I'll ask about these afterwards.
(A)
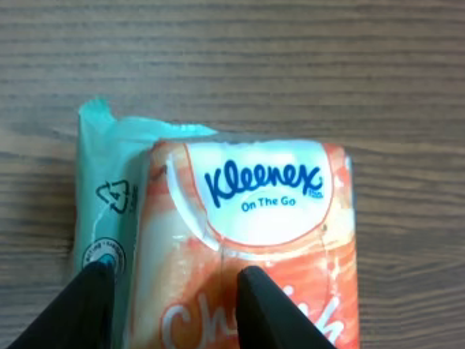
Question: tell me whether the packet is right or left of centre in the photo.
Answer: left

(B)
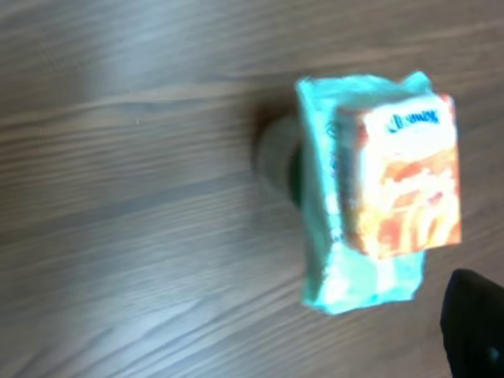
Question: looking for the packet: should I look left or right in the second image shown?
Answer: right

